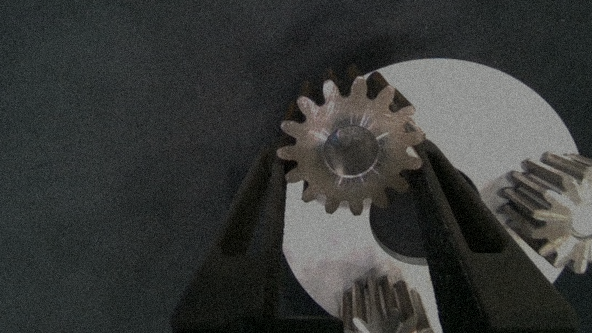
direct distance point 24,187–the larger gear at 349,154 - 17.9 cm.
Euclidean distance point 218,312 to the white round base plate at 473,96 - 13.0 cm.
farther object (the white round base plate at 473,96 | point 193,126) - Point 193,126.
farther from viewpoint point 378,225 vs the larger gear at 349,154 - Point 378,225.
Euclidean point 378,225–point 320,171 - 7.6 cm.
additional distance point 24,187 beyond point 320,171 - 8.4 cm.
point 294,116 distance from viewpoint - 10.6 cm.
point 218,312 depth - 6.7 cm.
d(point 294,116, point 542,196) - 9.7 cm.
